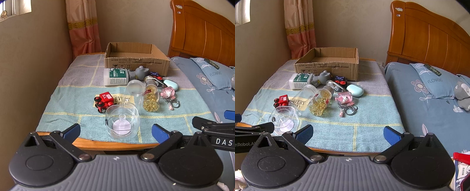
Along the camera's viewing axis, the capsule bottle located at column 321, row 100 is 0.30 metres out.
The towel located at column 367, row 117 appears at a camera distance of 0.30 metres.
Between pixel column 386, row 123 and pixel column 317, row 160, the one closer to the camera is pixel column 317, row 160.
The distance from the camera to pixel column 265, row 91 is 0.37 metres.
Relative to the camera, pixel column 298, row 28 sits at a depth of 0.65 metres.
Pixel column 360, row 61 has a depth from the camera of 0.58 metres.
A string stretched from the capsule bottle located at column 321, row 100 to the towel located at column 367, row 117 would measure 0.14 metres.
